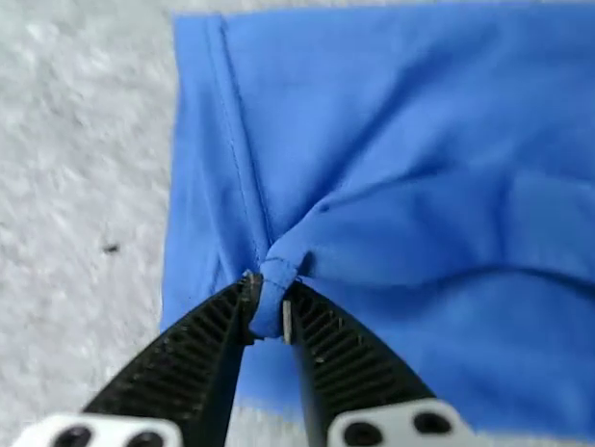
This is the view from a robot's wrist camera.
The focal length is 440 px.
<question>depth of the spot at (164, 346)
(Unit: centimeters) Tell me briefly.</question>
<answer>About 9.5cm.</answer>
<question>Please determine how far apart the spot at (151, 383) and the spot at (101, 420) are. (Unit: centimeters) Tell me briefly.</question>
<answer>1.3cm</answer>
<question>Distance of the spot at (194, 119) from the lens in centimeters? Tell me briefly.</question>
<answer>Depth: 15.5cm.</answer>
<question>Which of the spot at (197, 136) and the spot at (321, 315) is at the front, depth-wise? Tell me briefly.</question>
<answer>The spot at (321, 315) is closer.</answer>
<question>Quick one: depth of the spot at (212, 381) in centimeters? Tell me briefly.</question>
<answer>Maybe 8.6cm.</answer>
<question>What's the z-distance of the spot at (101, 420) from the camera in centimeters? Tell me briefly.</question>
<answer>7.4cm from the camera.</answer>
